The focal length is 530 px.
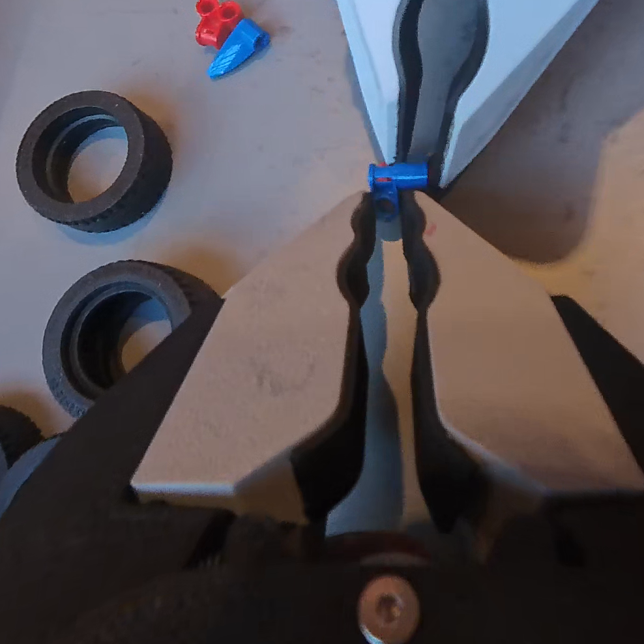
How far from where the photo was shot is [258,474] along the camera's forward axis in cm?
7.1

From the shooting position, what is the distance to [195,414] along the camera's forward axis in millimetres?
80

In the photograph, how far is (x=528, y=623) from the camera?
0.05 m

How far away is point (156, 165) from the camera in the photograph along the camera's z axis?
0.16 meters

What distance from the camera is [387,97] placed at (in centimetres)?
11.9

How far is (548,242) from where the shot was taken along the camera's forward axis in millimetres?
137

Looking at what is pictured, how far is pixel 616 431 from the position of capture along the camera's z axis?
2.71 inches

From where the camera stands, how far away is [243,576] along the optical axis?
0.191 feet

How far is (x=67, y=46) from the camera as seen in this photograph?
185 mm
